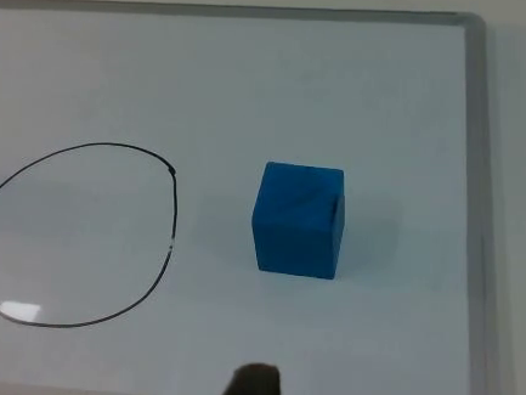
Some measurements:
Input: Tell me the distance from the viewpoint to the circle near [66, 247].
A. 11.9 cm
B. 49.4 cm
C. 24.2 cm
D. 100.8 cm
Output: B
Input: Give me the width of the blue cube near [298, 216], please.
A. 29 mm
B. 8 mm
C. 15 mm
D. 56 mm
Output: D
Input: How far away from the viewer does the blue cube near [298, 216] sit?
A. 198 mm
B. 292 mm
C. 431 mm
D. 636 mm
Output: C
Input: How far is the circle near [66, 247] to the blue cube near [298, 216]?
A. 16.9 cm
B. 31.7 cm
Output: A
